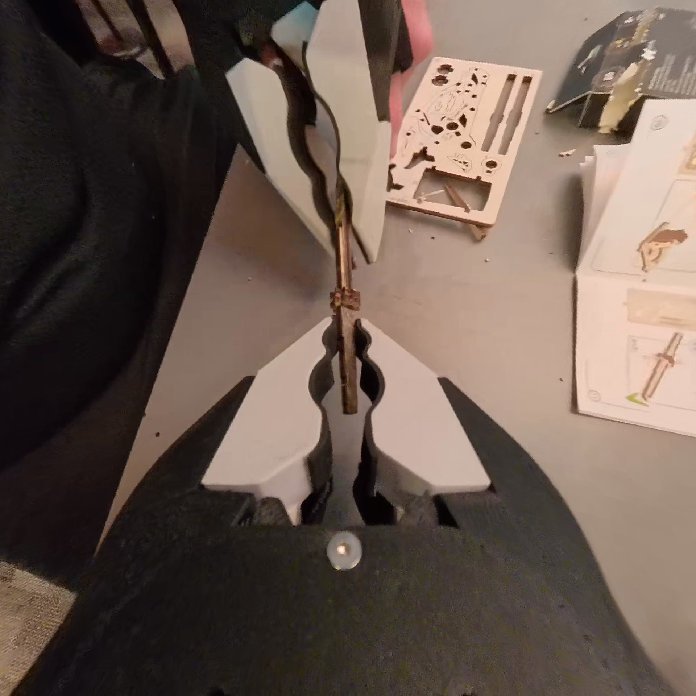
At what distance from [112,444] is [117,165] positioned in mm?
176

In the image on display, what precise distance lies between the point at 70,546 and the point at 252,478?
21.9 cm

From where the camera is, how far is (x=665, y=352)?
0.16 meters

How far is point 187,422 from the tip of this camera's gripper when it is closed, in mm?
119

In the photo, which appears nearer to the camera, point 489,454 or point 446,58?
point 489,454

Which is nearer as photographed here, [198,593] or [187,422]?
[198,593]

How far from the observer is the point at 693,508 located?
142 mm

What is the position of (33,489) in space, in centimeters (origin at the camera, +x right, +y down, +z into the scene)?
(-19.4, 8.7, 18.0)

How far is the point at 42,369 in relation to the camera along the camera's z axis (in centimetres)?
15.6

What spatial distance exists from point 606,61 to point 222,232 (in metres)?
0.30

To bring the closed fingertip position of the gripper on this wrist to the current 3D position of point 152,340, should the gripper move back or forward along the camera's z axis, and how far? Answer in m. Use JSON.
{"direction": "forward", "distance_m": 0.048}

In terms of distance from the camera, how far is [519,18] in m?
0.27

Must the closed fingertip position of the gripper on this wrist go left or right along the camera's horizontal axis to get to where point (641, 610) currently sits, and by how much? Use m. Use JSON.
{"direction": "right", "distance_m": 0.132}

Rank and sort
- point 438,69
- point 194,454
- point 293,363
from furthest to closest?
point 438,69 > point 293,363 > point 194,454

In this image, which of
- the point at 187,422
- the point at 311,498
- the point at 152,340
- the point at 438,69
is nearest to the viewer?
the point at 311,498

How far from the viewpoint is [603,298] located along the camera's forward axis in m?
0.18

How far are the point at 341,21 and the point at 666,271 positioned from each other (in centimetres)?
21.6

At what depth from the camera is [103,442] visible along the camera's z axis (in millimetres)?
182

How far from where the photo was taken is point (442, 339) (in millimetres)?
182

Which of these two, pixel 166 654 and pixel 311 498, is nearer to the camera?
pixel 166 654

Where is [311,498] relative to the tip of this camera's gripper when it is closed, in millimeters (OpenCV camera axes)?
(-20, 96, 5)

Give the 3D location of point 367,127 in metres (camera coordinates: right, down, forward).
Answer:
(0.008, -0.094, 0.125)

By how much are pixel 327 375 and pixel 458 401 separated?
4.4 cm

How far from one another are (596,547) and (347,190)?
211 mm

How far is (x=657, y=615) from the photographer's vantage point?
0.429 ft

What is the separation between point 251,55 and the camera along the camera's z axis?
0.425ft

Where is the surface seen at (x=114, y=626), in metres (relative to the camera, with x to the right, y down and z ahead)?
(-0.033, 0.039, 0.041)
